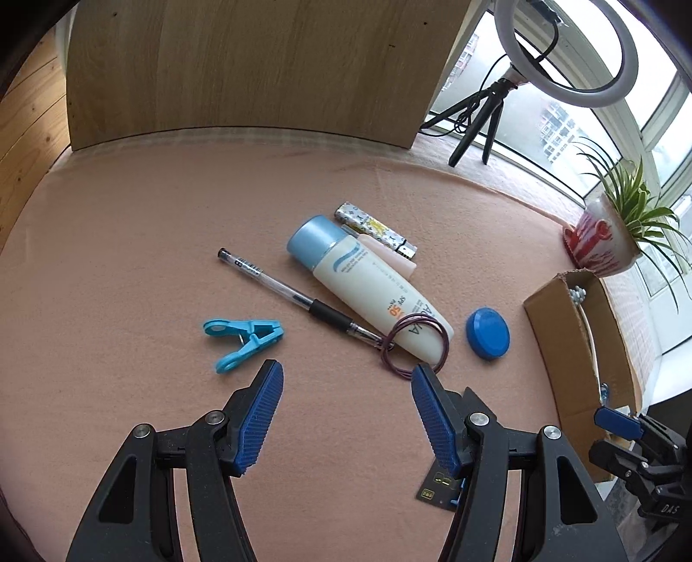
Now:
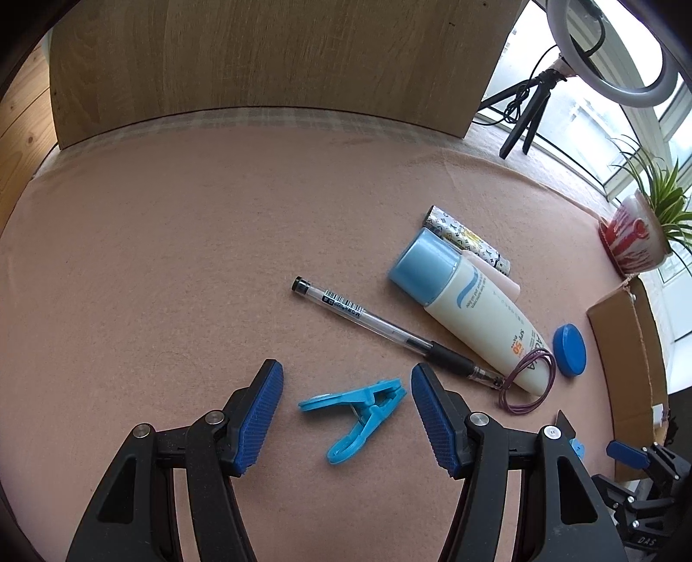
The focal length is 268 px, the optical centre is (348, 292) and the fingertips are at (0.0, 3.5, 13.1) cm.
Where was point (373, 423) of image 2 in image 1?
[250, 346]
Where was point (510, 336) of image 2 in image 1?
[388, 300]
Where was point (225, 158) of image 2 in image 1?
[193, 168]
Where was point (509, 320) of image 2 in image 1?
[388, 287]
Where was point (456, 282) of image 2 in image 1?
[335, 252]
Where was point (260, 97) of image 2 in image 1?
[229, 119]
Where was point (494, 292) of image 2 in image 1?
[375, 263]
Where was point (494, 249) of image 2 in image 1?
[400, 236]
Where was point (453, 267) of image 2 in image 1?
[335, 241]
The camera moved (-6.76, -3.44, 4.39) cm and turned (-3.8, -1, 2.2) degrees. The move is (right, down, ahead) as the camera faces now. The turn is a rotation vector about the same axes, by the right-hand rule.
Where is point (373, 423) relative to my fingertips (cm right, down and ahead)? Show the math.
In image 1: (250, 346)
Lens distortion: too large to triangulate
Depth ≈ 11.0 cm
Right of the camera ≈ 1.1 cm
Down from the camera ≈ 5.9 cm
Offset = (right, down, depth) - fingertips = (1.1, 5.9, 11.0) - (0.0, 3.5, 13.1) = (1.1, 2.4, -2.1) cm
Between the fingers? maybe
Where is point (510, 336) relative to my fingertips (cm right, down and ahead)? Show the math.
In image 1: (388, 300)
Lens distortion: too large to triangulate
Depth ≈ 13.9 cm
Right of the camera ≈ 9.9 cm
Down from the camera ≈ 2.6 cm
Offset = (right, down, depth) - fingertips = (9.9, 2.6, 13.9) - (0.0, 3.5, 13.1) = (9.9, -0.9, 0.8) cm
Between the fingers? no
